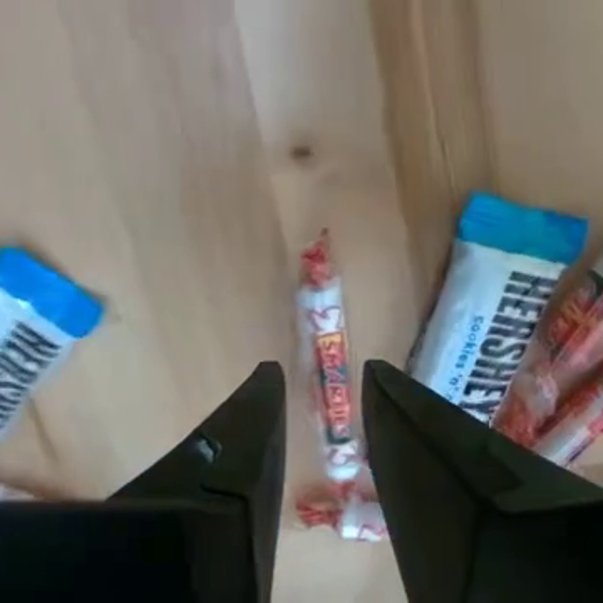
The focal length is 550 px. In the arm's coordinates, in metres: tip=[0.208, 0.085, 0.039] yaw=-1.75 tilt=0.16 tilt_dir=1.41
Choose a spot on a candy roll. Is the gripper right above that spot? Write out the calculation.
Candy roll: at (330, 359)
Spot straight below the gripper: (351, 301)
Gap right in the image ≈ -0.004 m
Gap up in the image ≈ -0.016 m
Image right, in the arm's axes = (cos(yaw), sin(yaw)) = (cos(-1.75), sin(-1.75)) = (-0.178, -0.984)
Image up, in the arm's axes = (-sin(yaw), cos(yaw)) = (0.984, -0.178)
Move = gap right * image right + gap up * image up = -0.004 * (-0.178, -0.984) + (-0.016) * (0.984, -0.178) = (-0.015, 0.007) m
New position = tip + move = (0.208, 0.085) + (-0.015, 0.007) = (0.193, 0.092) m
Distance to move = sqrt((-0.015)^2 + 0.007^2) = 0.017 m
Lined up (within 0.02 m)? 0.017 < 0.02, so yes
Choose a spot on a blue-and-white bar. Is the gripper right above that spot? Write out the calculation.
Blue-and-white bar: at (489, 327)
Spot straight below the gripper: (351, 301)
Gap right in the image ≈ 0.037 m
Gap up in the image ≈ -0.002 m
Image right, in the arm's axes = (cos(yaw), sin(yaw)) = (cos(-1.75), sin(-1.75)) = (-0.178, -0.984)
Image up, in the arm's axes = (-sin(yaw), cos(yaw)) = (0.984, -0.178)
Move = gap right * image right + gap up * image up = 0.037 * (-0.178, -0.984) + (-0.002) * (0.984, -0.178) = (-0.009, -0.036) m
New position = tip + move = (0.208, 0.085) + (-0.009, -0.036) = (0.199, 0.049) m
Distance to move = sqrt((-0.009)^2 + (-0.036)^2) = 0.037 m
Lined up (within 0.02 m)? 0.037 >= 0.02, so no
